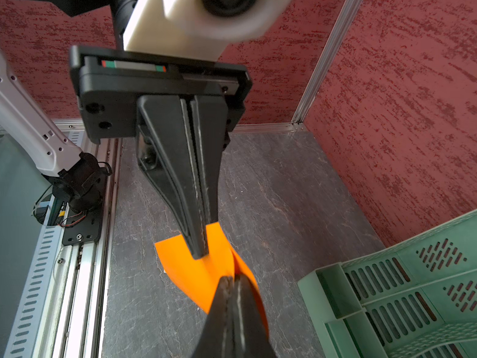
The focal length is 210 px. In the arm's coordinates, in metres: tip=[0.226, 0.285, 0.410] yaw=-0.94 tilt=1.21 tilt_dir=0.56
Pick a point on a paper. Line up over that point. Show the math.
Paper: pixel (183, 260)
Going straight down, the gripper lands at: (195, 351)
Error right in the image ≈ -0.026 m
Error up in the image ≈ 0.020 m
Image right, in the arm's axes = (cos(yaw), sin(yaw)) = (cos(-0.94), sin(-0.94)) = (0.590, -0.808)
Image up, in the arm's axes = (-sin(yaw), cos(yaw)) = (0.808, 0.590)
Move = error right × image right + error up × image up = -0.026 × (0.590, -0.808) + 0.020 × (0.808, 0.590) = (0.001, 0.033) m
Target = tip + move = (0.226, 0.285) + (0.001, 0.033) = (0.227, 0.318) m
Distance to move = √(0.001² + 0.033²) = 0.033 m
Already lined up (within 0.02 m)? 0.033 ≥ 0.02, so no
